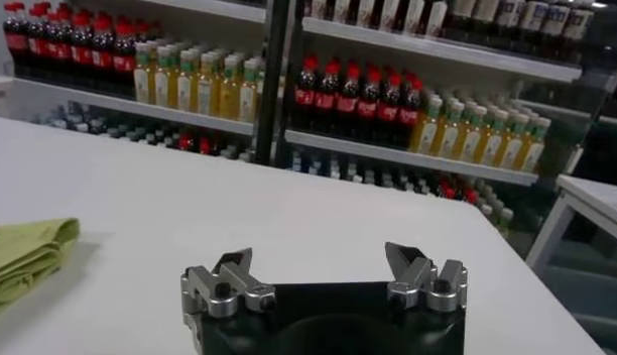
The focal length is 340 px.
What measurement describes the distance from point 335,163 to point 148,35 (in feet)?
2.686

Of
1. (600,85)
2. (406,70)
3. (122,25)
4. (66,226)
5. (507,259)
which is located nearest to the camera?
(66,226)

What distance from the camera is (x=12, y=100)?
37.10 inches

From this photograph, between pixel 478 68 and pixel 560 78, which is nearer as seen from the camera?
pixel 560 78

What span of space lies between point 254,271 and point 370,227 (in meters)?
0.209

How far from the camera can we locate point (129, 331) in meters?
0.293

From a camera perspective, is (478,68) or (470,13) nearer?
(470,13)

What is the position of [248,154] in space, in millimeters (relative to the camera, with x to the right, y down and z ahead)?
(-227, -86, 1276)

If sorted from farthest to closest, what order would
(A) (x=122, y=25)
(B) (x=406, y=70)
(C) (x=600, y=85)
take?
1. (B) (x=406, y=70)
2. (A) (x=122, y=25)
3. (C) (x=600, y=85)

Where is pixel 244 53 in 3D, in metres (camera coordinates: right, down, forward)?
(-0.231, -0.446, 1.216)

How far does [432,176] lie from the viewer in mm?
1337

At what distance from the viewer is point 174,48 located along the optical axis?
1143 mm

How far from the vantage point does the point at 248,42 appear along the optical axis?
53.05 inches

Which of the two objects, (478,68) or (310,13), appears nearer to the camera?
(310,13)

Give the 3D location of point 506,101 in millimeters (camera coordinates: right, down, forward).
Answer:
(759, -291, 1265)

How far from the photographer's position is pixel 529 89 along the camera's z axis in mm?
1288

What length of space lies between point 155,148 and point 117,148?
0.212ft

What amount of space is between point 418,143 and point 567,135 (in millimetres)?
453

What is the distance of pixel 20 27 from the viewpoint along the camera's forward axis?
1.098 metres

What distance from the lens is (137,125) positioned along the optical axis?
1380 mm

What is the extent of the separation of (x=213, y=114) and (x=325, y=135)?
392 mm

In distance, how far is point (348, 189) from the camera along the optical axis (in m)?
0.630

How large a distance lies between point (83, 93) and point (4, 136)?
627 millimetres
